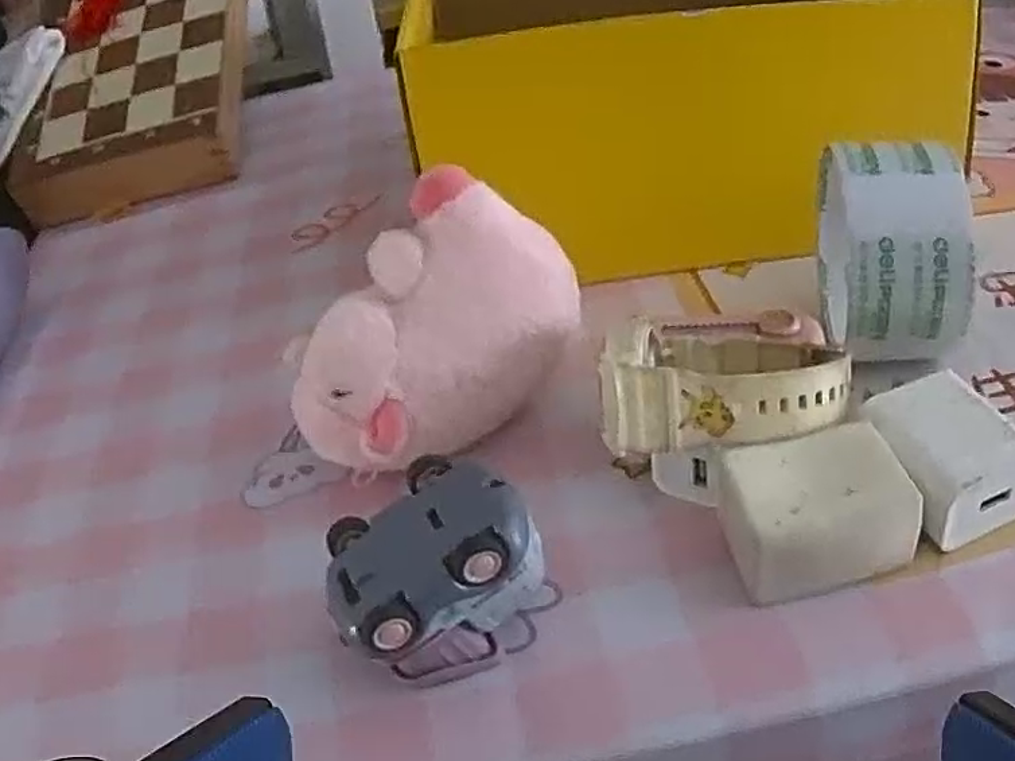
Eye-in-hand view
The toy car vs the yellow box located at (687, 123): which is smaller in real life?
toy car
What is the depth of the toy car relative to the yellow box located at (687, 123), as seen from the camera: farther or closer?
closer
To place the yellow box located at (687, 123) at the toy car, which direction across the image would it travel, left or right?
left
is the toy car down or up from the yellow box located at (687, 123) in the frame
down
